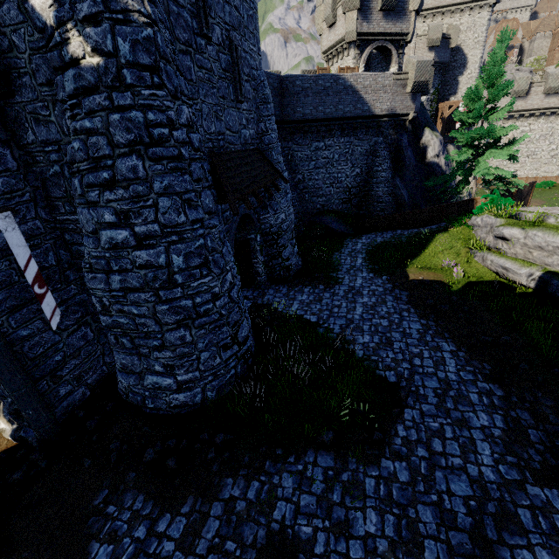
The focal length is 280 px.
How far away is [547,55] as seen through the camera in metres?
61.0

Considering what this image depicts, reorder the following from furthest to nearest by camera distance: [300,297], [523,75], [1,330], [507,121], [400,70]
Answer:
[507,121] → [523,75] → [400,70] → [300,297] → [1,330]

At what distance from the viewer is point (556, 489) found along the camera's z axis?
5.60 meters

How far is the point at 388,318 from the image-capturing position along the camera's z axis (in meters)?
11.1

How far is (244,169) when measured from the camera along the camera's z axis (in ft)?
32.8

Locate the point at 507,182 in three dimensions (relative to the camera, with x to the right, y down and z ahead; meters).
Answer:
(15.05, -6.42, 18.42)

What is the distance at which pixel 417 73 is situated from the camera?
1955cm

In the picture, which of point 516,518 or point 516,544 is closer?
point 516,544

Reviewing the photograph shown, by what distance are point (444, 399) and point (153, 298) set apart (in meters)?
8.13

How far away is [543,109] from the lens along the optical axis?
102ft

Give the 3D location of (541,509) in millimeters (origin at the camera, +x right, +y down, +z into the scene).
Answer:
(4972, 4375, 5312)

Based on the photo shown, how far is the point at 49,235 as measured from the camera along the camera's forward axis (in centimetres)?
741

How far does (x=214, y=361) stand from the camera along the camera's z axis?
8.05 metres

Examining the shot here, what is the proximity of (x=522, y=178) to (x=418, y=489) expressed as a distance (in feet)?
141

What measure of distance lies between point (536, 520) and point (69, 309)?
462 inches

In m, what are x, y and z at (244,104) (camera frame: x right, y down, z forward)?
(-1.41, -6.98, 11.13)

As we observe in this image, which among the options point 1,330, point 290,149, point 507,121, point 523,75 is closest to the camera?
point 1,330

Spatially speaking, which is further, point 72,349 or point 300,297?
point 300,297

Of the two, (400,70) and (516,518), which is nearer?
(516,518)

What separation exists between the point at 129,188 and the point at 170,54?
2.97m

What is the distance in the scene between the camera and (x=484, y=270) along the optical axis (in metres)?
13.5

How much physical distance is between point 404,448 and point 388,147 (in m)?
21.9

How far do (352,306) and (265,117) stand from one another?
31.3 feet
